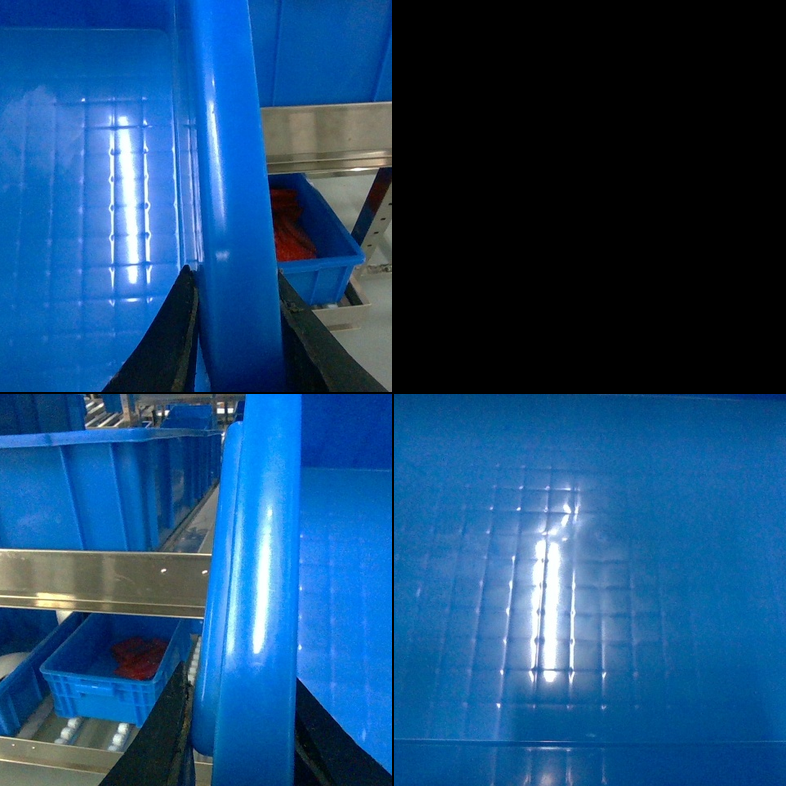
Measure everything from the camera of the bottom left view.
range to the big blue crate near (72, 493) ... 42.8 cm
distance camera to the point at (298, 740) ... 7.2 cm
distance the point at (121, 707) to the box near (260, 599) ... 84.0 cm
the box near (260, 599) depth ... 7.6 cm
